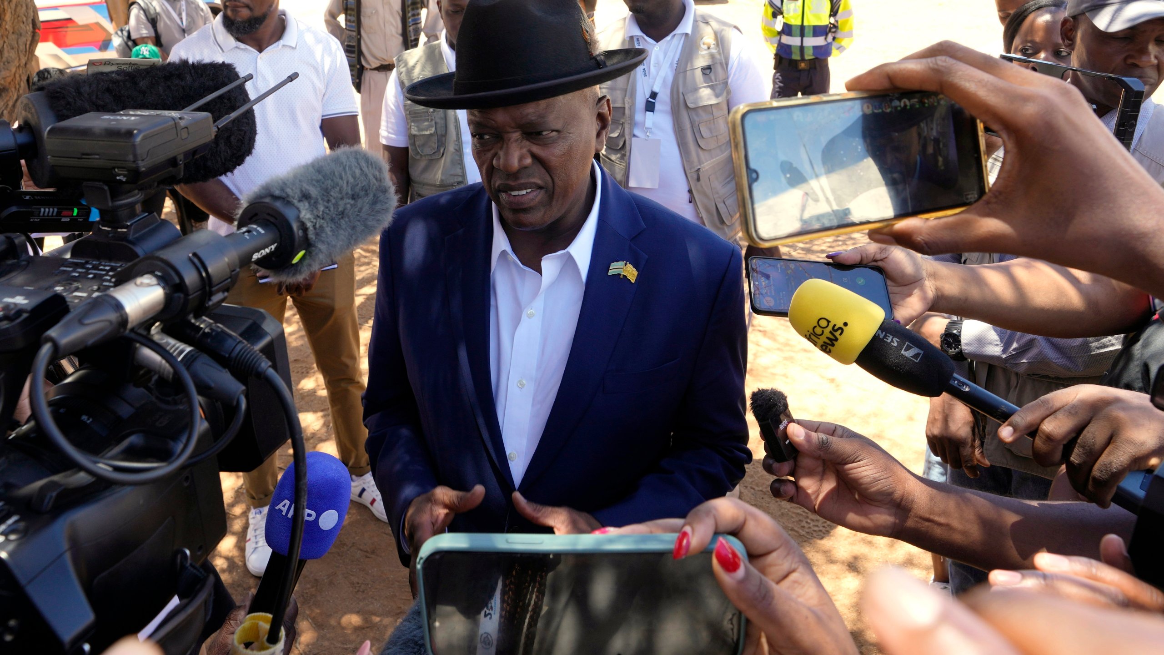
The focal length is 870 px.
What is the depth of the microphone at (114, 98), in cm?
59.2
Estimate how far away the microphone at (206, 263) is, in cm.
45.3
